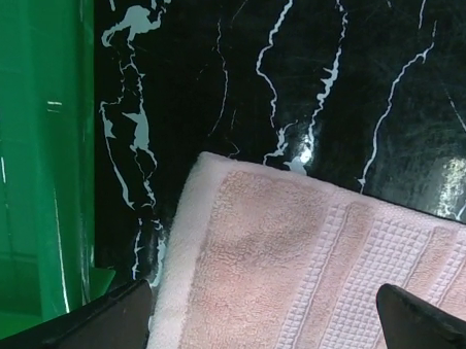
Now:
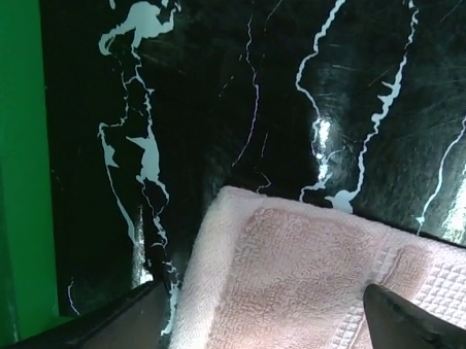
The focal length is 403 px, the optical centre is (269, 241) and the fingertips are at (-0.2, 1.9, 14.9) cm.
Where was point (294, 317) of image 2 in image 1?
[262, 265]
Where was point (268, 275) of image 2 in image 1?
[239, 228]
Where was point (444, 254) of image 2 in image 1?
[384, 210]
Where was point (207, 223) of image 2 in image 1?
[189, 184]
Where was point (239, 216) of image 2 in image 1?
[215, 177]
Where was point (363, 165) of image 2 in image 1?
[312, 135]
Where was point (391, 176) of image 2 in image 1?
[335, 145]
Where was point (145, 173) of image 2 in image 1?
[137, 143]
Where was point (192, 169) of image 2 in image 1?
[175, 139]
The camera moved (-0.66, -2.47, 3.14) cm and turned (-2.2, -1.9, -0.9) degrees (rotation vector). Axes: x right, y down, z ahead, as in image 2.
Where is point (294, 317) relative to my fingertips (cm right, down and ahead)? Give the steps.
Match in image 1: (262, 265)
Lens distortion: small
Corrected for the turn = (262, 265) rotated by (2.2, 1.9, 0.9) degrees = (275, 249)
Disparity in y = 249 - 317 = -68 px
Pixels from centre = 249 - 241 = 8 px
Depth = (focal length · move down - pixels from centre · move ahead) / disparity = (403 · (-2.47) - 8 · 3.14) / (-68) = (-995.41 - 25.12) / (-68) = -1020.53 / (-68) = 15.0 cm
Right of the camera = (x - centre x) · depth / focal length = (294 - 269) · 15.0 / 403 = 0.9 cm
Down from the camera = (y - centre y) · depth / focal length = (317 - 241) · 15.0 / 403 = 2.8 cm
Offset = (right, down, depth) - fingertips = (0.9, 2.8, 15.0) - (-0.2, 1.9, 14.9) = (1.1, 0.9, 0.1) cm
Between the fingers? yes
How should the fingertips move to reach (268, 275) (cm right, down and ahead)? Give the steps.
Match in image 1: (239, 228)
Lens distortion: small
Corrected for the turn = (239, 228) rotated by (2.2, 1.9, 0.9) degrees = (253, 212)
Disparity in y = 212 - 275 = -63 px
Pixels from centre = 212 - 241 = -29 px
Depth = (focal length · move down - pixels from centre · move ahead) / disparity = (403 · (-2.47) - (-29) · 3.14) / (-63) = (-995.41 - (-91.06)) / (-63) = -904.35 / (-63) = 14.4 cm
Right of the camera = (x - centre x) · depth / focal length = (268 - 269) · 14.4 / 403 = 0.0 cm
Down from the camera = (y - centre y) · depth / focal length = (275 - 241) · 14.4 / 403 = 1.2 cm
Offset = (right, down, depth) - fingertips = (0.0, 1.2, 14.4) - (-0.2, 1.9, 14.9) = (0.2, -0.7, -0.5) cm
Between the fingers? yes
